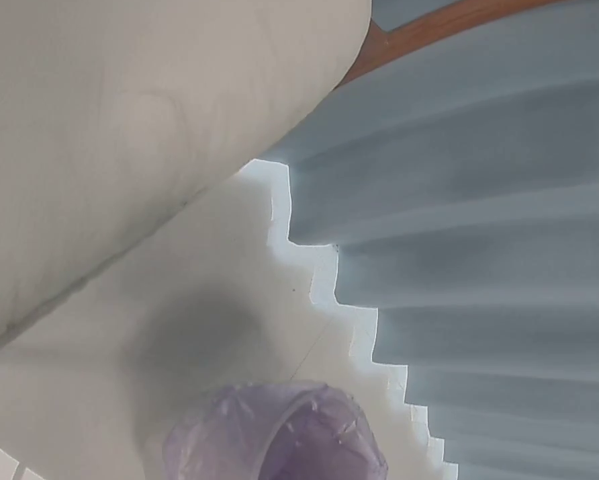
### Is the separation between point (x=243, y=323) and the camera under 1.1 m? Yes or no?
Yes

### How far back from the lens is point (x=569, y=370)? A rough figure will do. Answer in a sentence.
Looking through the camera, point (x=569, y=370) is about 0.46 m away.

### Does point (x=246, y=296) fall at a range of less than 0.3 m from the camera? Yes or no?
No

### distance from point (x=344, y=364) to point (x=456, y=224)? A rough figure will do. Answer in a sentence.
The vector from point (x=344, y=364) to point (x=456, y=224) has a length of 0.44 m.

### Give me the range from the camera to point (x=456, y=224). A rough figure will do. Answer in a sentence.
Point (x=456, y=224) appears at a camera distance of 0.52 m.

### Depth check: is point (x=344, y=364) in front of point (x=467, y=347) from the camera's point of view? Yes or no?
No

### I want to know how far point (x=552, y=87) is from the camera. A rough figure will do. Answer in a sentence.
The z-distance from the camera to point (x=552, y=87) is 0.36 m.

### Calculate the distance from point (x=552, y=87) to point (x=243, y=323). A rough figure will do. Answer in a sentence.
The distance of point (x=552, y=87) from point (x=243, y=323) is about 0.60 m.

